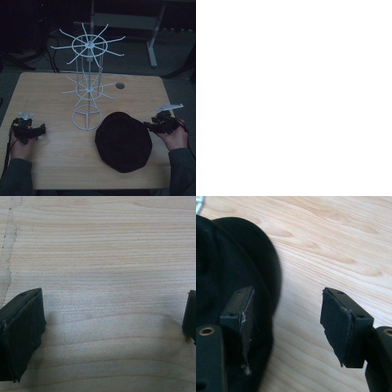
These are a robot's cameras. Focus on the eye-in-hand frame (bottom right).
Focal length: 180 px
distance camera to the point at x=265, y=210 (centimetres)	26.5
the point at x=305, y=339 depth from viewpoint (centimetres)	20.9
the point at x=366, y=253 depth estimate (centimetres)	25.1
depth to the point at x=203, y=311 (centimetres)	19.9
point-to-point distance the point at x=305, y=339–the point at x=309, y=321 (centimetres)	2.2
